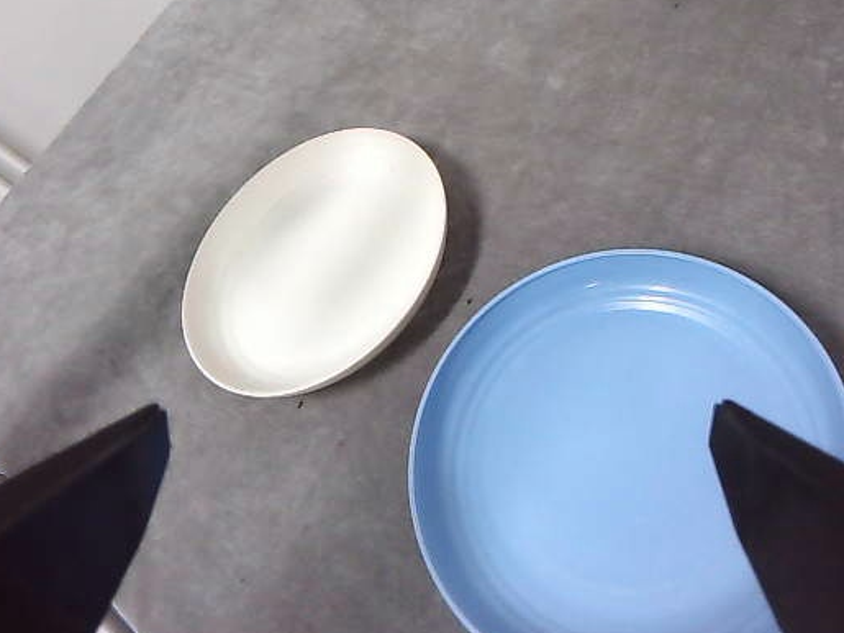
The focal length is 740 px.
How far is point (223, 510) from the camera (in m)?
0.435
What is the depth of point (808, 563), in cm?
9.5
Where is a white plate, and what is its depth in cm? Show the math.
Position in the image: (315, 263)
Endpoints: (205, 374), (425, 154)
Size in pixels = sqrt((425 - 205)^2 + (374 - 154)^2) = 311 px
Actual size: about 19.6 cm
Distance from the camera = focal length * actual size / size in pixels = 740 * 19.6 / 311 = 46.6 cm
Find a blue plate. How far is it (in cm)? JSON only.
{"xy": [569, 514], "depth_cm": 34.3}
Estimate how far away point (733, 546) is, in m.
0.308
